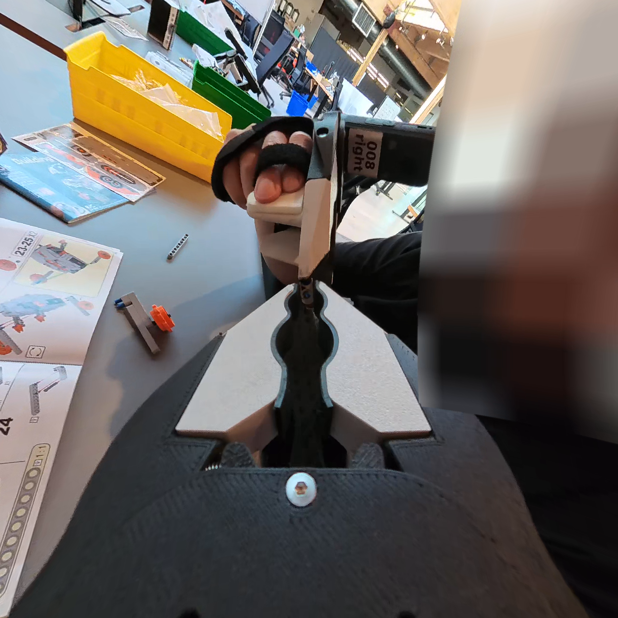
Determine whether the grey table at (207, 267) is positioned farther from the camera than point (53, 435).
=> yes
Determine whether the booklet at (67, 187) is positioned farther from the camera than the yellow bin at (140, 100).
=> no
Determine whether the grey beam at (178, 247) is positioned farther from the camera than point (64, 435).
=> yes
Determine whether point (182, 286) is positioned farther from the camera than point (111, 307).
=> yes
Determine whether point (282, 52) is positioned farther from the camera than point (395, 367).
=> yes
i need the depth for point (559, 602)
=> 40 mm
